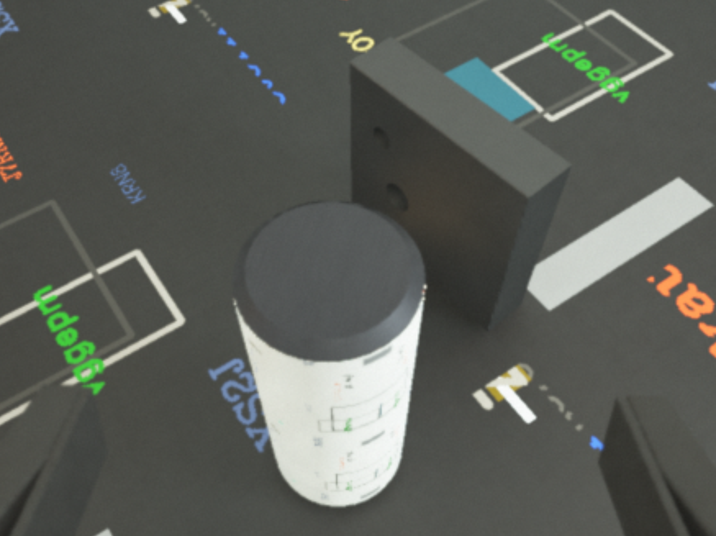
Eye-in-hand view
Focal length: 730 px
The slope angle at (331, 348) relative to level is 44 deg.
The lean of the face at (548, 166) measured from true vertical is 90 deg.
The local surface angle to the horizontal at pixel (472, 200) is 90 deg.
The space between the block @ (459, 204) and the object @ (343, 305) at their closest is 6.2 centimeters.
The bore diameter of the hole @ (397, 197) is 1.5 centimeters.
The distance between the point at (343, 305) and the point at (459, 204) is 12.1 centimeters.
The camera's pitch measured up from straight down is 35 deg.
